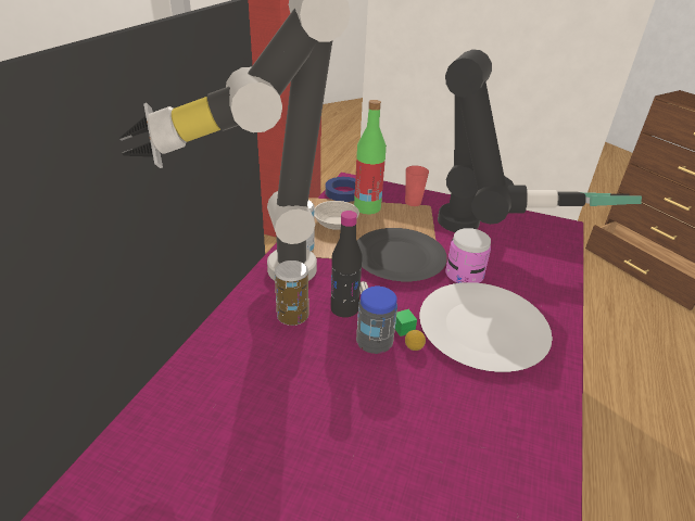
Query: Give the depth of the plate located at (485,327) relative to the camera.
Result: 105 cm
Query: Given the jar located at (376,319) and the cup located at (415,185), return the one farther from the camera.
Result: the cup
Query: how far away is the spot at (125,215) from the camera in this shot
Result: 119 cm
Query: Quick one: depth of the spot at (288,34)?
Result: 85 cm
Query: For this photo, is the spot at (455,266) or the spot at (336,491) closer to the camera?
Result: the spot at (336,491)
Query: What's the 3D distance the spot at (336,491) to the cup located at (415,185)?
Result: 88 cm
